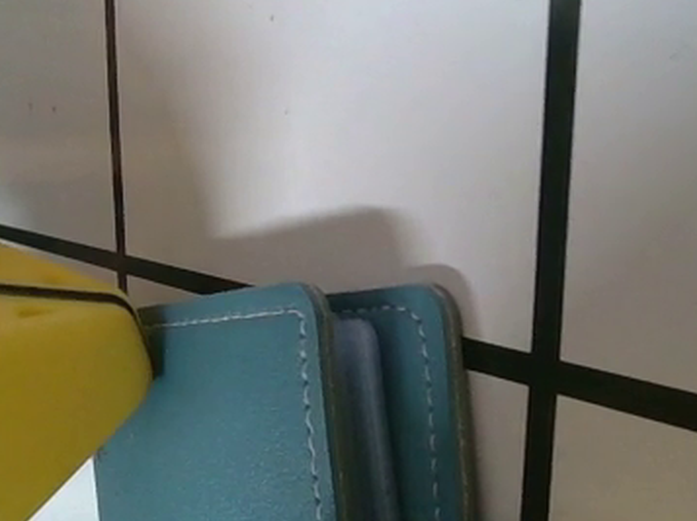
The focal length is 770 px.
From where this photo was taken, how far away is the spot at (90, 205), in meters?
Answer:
Around 0.166 m.
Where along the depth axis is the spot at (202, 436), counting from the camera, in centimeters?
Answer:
I'd say 11.5 cm.
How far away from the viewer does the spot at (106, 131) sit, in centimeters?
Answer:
I'd say 15.7 cm.
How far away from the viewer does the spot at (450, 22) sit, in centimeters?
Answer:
Roughly 9.3 cm from the viewpoint.
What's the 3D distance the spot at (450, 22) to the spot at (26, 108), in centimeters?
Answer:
About 12.7 cm, straight-line.
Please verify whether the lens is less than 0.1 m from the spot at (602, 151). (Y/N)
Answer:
Y.
